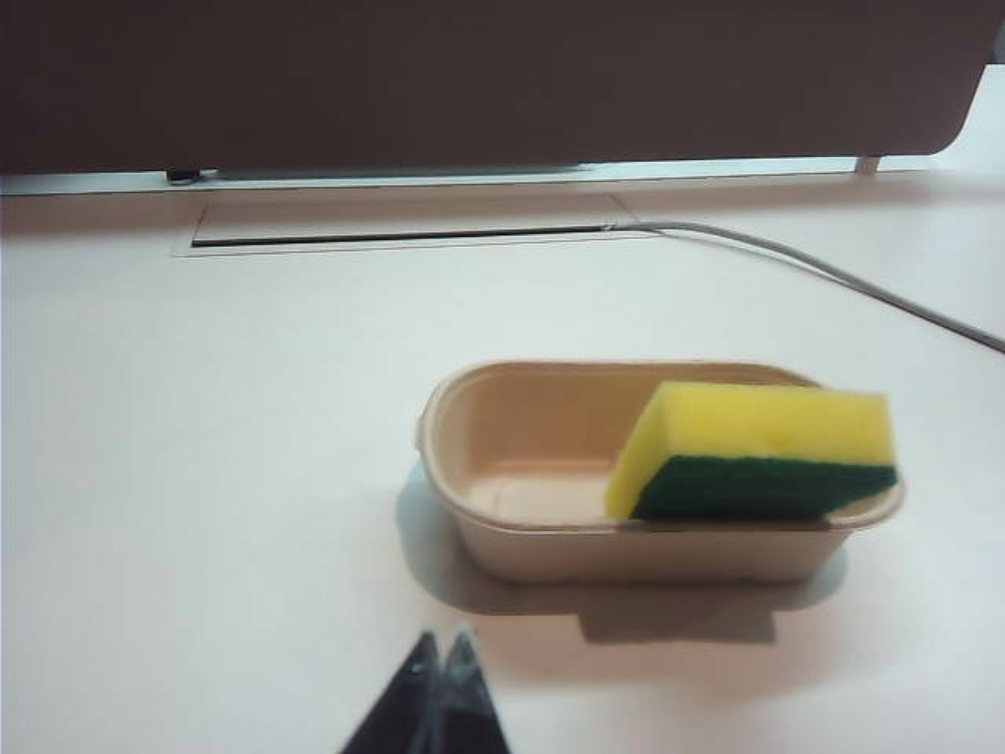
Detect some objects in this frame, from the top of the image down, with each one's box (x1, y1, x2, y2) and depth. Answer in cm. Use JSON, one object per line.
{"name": "dark brown panel", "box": [0, 0, 1005, 173], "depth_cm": 56.1}
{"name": "beige plastic container", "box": [416, 361, 903, 583], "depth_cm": 33.2}
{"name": "yellow green sponge", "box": [605, 382, 897, 518], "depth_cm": 20.6}

